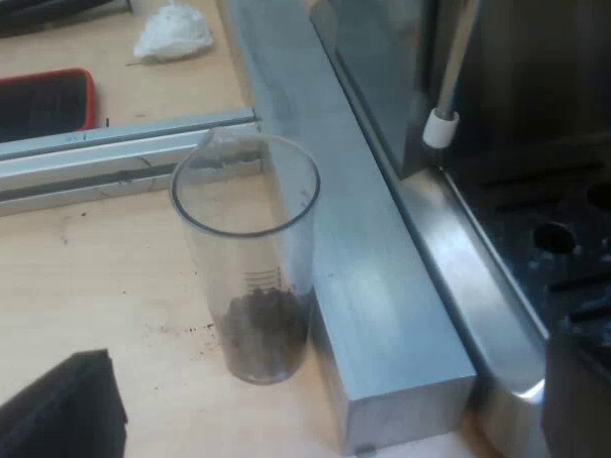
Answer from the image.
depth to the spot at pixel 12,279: 32.2 cm
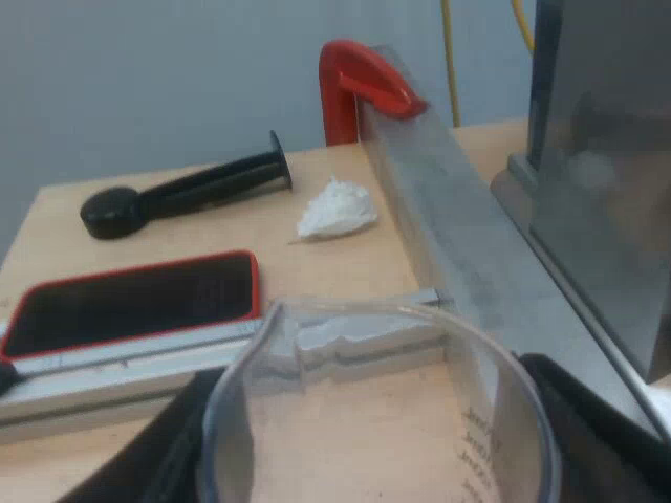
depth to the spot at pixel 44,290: 39.2 cm
